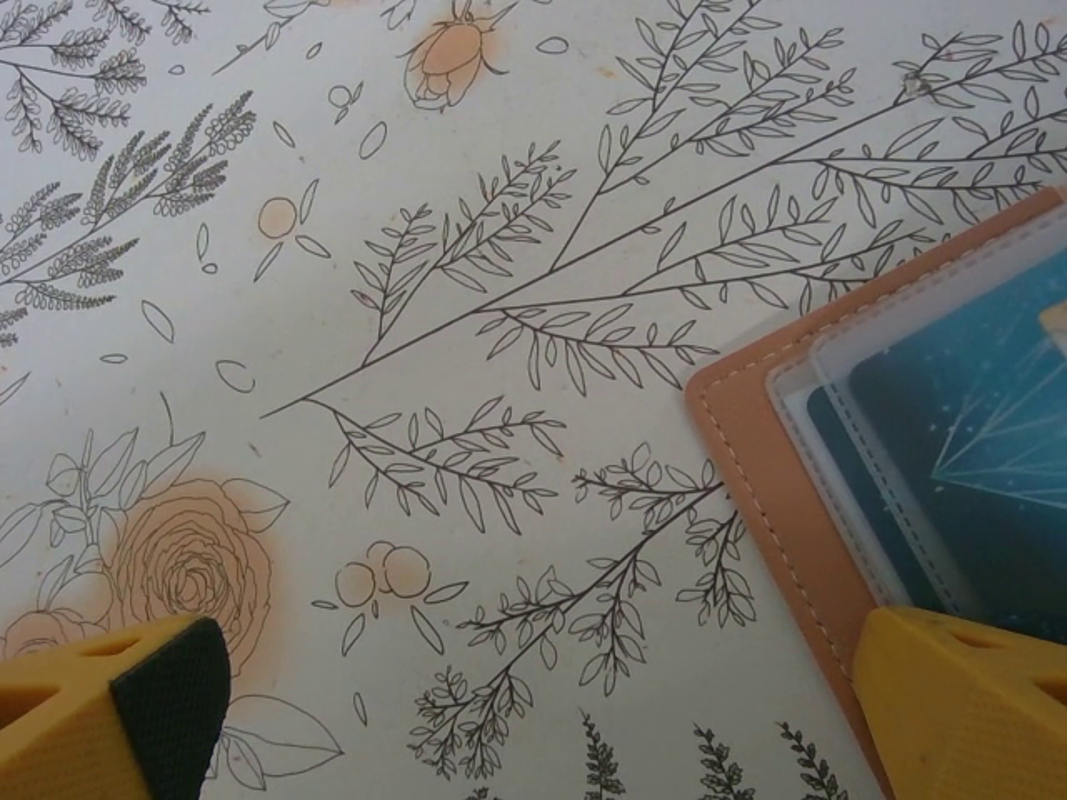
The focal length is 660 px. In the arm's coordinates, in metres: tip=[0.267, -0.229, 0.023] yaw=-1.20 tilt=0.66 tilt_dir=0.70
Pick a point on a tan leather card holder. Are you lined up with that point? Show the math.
Tan leather card holder: pixel (777, 479)
Spot straight below the gripper: (565, 625)
Offset right in the image ~ 0.035 m
Offset up in the image ~ 0.023 m
Image right, in the arm's axes = (cos(yaw), sin(yaw)) = (cos(-1.20), sin(-1.20)) = (0.362, -0.932)
Image up, in the arm's axes = (-sin(yaw), cos(yaw)) = (0.932, 0.362)
Move = offset right * image right + offset up * image up = 0.035 * (0.362, -0.932) + 0.023 * (0.932, 0.362) = (0.034, -0.024) m
Goal = tip + move = (0.267, -0.229) + (0.034, -0.024) = (0.301, -0.253) m
Distance to move = sqrt(0.034**2 + (-0.024)**2) = 0.042 m
Lined up (within 0.02 m)? 0.042 >= 0.02, so no
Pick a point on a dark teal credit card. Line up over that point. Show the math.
Dark teal credit card: pixel (977, 425)
Spot straight below the gripper: (565, 625)
Offset right in the image ~ 0.062 m
Offset up in the image ~ 0.030 m
Image right, in the arm's axes = (cos(yaw), sin(yaw)) = (cos(-1.20), sin(-1.20)) = (0.362, -0.932)
Image up, in the arm's axes = (-sin(yaw), cos(yaw)) = (0.932, 0.362)
Move = offset right * image right + offset up * image up = 0.062 * (0.362, -0.932) + 0.030 * (0.932, 0.362) = (0.050, -0.047) m
Goal = tip + move = (0.267, -0.229) + (0.050, -0.047) = (0.317, -0.276) m
Distance to move = sqrt(0.050**2 + (-0.047)**2) = 0.069 m
Lined up already (within 0.02 m)? 0.069 >= 0.02, so no
